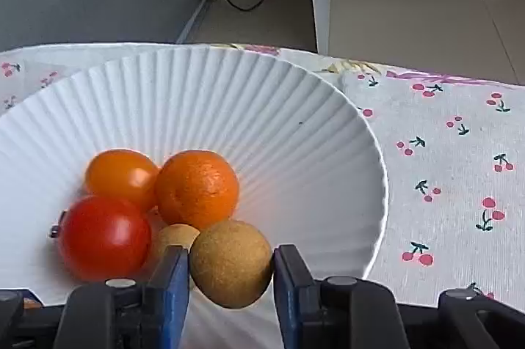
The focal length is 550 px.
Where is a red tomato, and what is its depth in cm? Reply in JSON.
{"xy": [106, 237], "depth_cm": 21.1}
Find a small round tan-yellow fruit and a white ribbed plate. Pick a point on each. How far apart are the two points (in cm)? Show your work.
Small round tan-yellow fruit: pixel (227, 254), depth ≈ 13.4 cm
White ribbed plate: pixel (301, 152), depth ≈ 23.8 cm
Difference across the image ≈ 3.9 cm
Depth difference = 23.8 − 13.4 = 10.4 cm
Total distance = √(difference across the image² + depth difference²) = √(3.9² + 10.4²) = 11.1 cm
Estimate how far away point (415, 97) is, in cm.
28.9
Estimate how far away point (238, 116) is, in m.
0.267
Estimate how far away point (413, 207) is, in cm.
23.9
